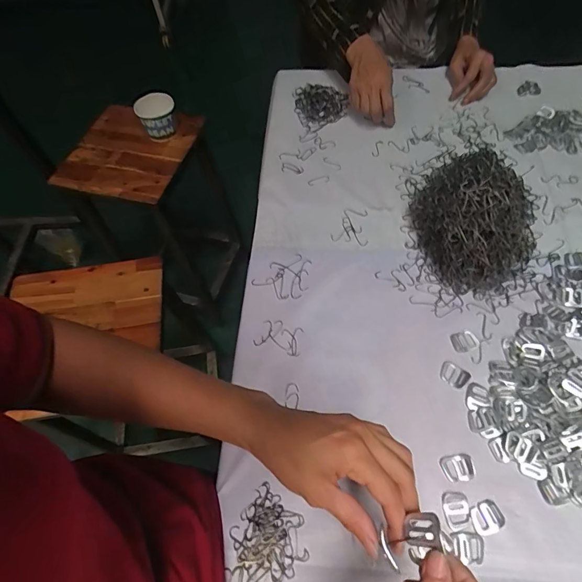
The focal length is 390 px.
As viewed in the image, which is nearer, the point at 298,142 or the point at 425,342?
the point at 425,342

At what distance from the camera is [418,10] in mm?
909

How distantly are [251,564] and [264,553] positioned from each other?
0.016 meters

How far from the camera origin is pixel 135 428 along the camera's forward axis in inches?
28.15

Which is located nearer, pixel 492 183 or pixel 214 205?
pixel 492 183

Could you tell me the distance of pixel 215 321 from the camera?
55.43 inches

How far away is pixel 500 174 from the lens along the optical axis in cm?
50.6

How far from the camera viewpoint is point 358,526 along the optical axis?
0.268 metres

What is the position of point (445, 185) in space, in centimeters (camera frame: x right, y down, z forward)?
(20.8, -14.2, 52.8)

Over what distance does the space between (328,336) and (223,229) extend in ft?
3.454

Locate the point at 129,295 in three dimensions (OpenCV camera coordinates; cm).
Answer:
(-31.3, 1.0, 76.0)

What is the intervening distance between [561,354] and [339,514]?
376 mm

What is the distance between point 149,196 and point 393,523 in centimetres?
83.1

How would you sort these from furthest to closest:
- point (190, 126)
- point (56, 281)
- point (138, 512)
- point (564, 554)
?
point (190, 126) → point (56, 281) → point (564, 554) → point (138, 512)

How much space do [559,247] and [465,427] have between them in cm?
31.3

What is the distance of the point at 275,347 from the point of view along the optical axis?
0.517 m

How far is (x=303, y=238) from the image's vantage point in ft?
2.015

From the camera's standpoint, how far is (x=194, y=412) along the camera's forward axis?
30.2cm

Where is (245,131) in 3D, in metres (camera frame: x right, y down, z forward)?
(-0.138, -0.488, 1.199)

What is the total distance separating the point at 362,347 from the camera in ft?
1.668

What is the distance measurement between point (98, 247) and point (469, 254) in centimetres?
146.2

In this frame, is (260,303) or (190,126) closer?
(260,303)

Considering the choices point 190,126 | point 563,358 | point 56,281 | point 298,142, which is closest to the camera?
point 563,358
